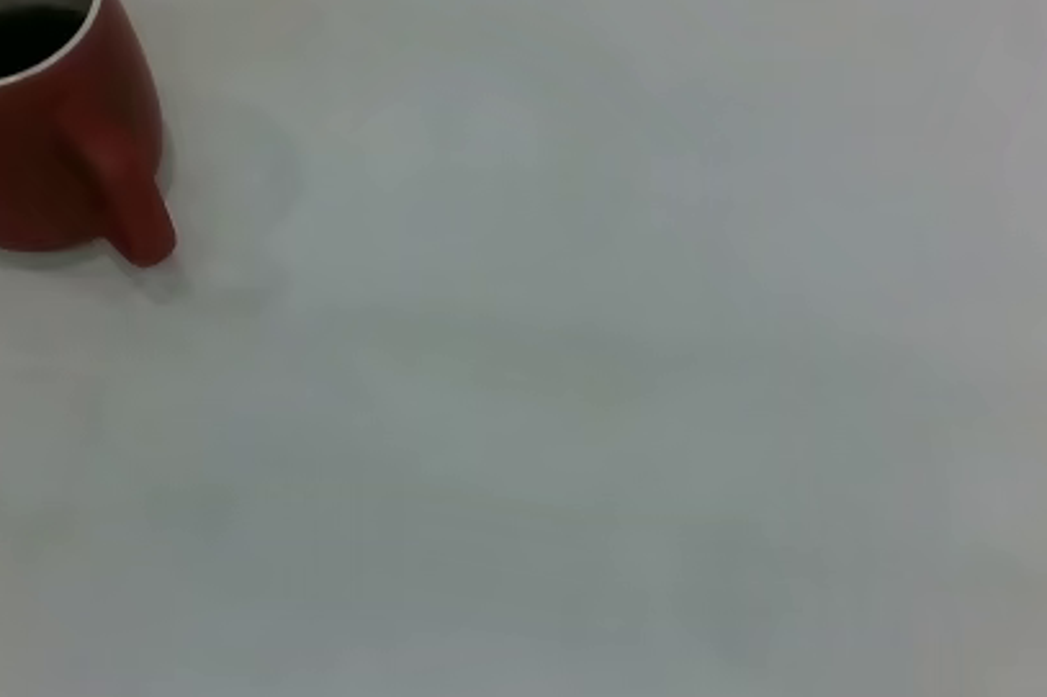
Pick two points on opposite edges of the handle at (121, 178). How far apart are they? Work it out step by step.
Physical size ≈ 5.5 cm
Edge pixels: (96, 117), (158, 264)
Apparent size = √((158 − 96)² + (264 − 117)²) = 160 px
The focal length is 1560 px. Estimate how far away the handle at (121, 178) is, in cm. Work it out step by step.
Depth = focal length × physical size / apparent size = 1560 × 5.5 / 160 = 53.6 cm
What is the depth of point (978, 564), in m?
0.521
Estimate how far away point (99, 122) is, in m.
0.544
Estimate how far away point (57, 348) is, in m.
0.572
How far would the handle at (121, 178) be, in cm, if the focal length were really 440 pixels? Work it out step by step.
Depth = focal length × physical size / apparent size = 440 × 5.5 / 160 = 15.1 cm
